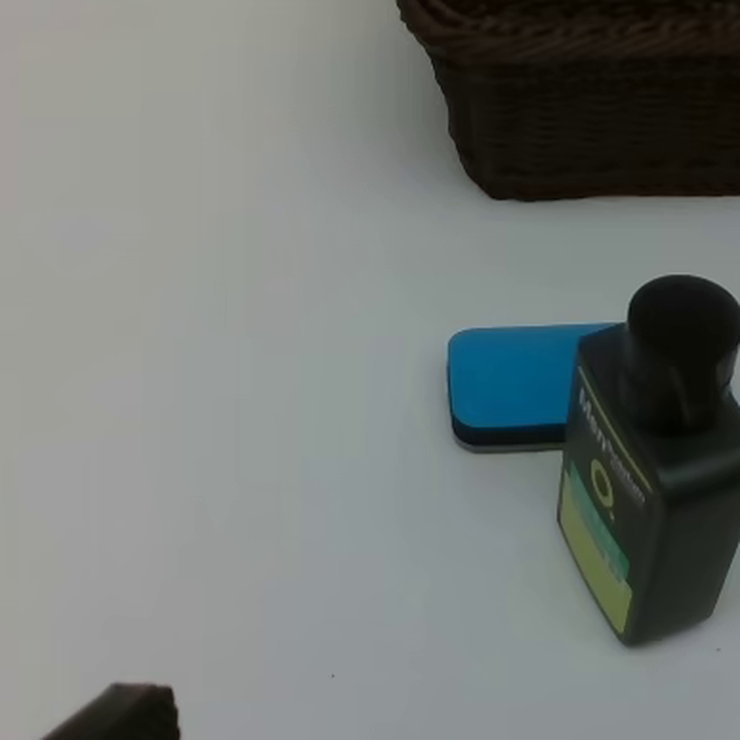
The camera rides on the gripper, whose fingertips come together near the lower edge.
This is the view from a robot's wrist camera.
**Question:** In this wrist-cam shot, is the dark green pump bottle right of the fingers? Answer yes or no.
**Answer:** yes

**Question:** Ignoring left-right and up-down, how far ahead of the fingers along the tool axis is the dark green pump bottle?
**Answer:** about 7.6 in

